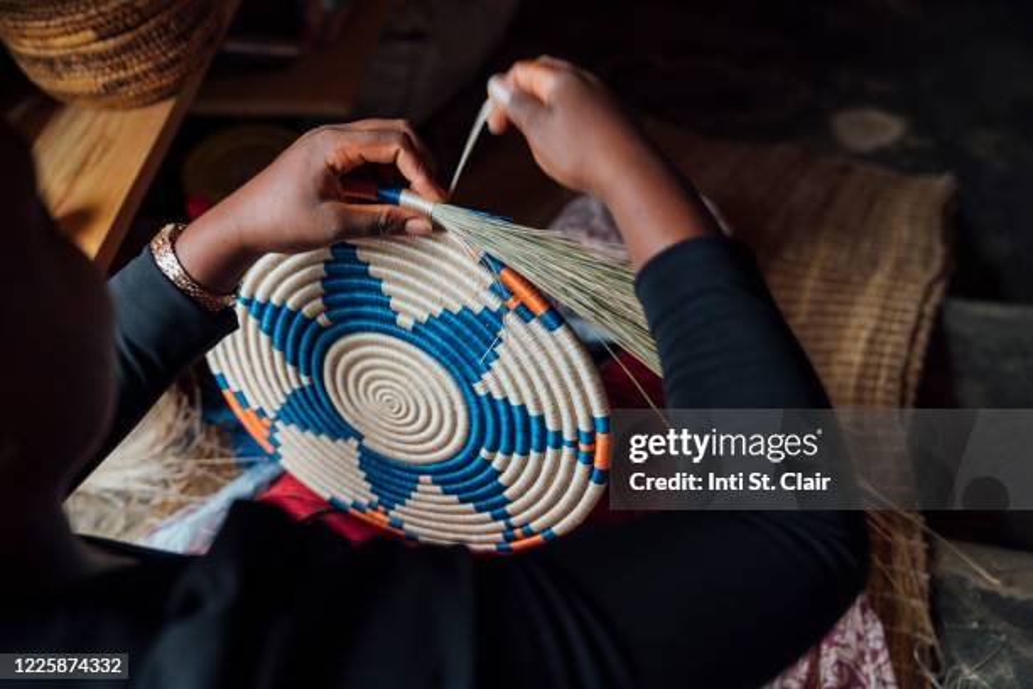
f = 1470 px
Tell me if the gold bracelet is farther away than the surface at (687, 282). True or false?
=> true
how far away is the surface at (377, 328) from the camera in this shot
Answer in centimeters. No need to be exact.
=> 101
What's the distance from my viewpoint to the surface at (144, 350) (centimeters)? No need to be exact.
=> 93
What's the range from the camera to the surface at (421, 563) (centimeters)? No need to be exact.
=> 75
